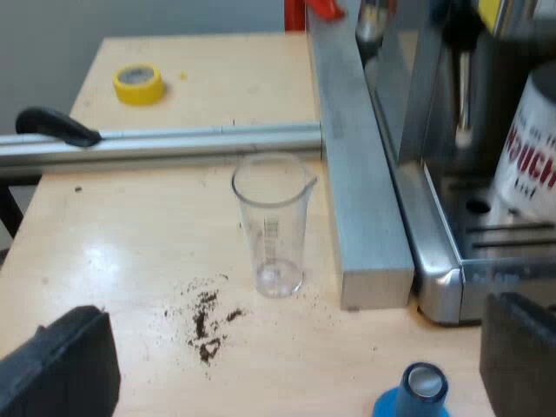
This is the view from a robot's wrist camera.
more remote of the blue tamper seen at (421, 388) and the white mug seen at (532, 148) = white mug
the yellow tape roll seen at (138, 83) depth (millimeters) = 611
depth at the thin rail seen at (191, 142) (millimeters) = 531
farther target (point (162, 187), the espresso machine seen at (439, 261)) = point (162, 187)
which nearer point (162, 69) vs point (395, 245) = point (395, 245)
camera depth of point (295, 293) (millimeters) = 426
